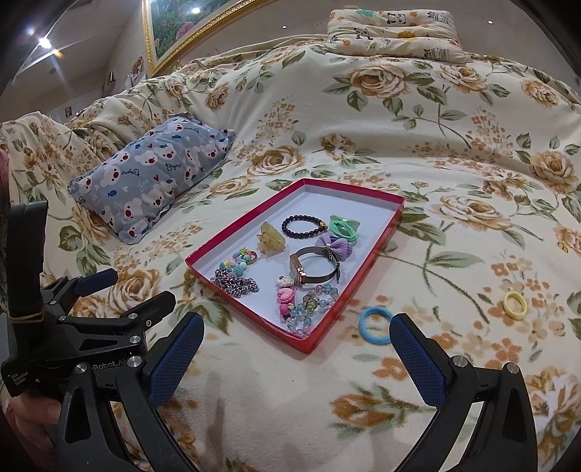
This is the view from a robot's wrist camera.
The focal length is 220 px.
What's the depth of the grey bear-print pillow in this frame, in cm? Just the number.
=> 53.1
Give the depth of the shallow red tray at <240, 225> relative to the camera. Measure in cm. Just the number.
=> 35.3
